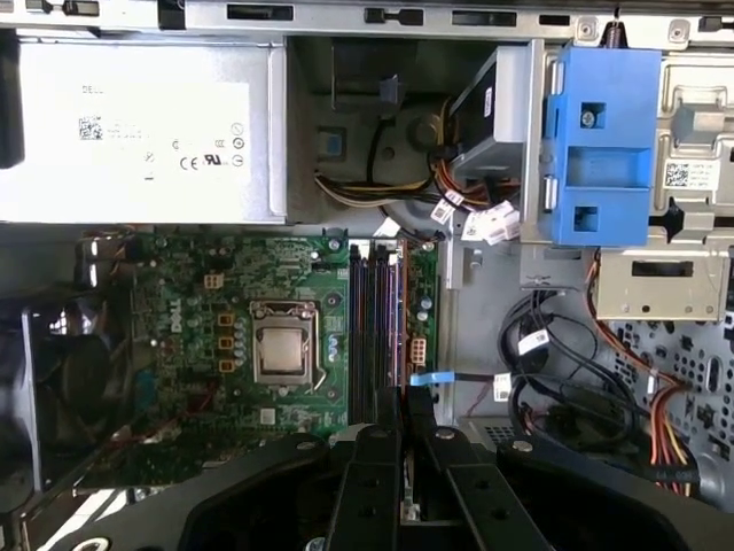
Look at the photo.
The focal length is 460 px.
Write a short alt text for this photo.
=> A black robot gripper reaches over the inside of an open Dell desktop computer with a green motherboard.
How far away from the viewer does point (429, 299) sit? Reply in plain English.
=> The camera sees point (429, 299) at a depth of 34.8cm.
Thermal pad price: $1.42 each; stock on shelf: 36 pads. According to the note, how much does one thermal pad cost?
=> $1.42 each
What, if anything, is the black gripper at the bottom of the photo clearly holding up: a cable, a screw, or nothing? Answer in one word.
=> Nothing
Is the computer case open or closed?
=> The computer case is open, with its insides exposed.
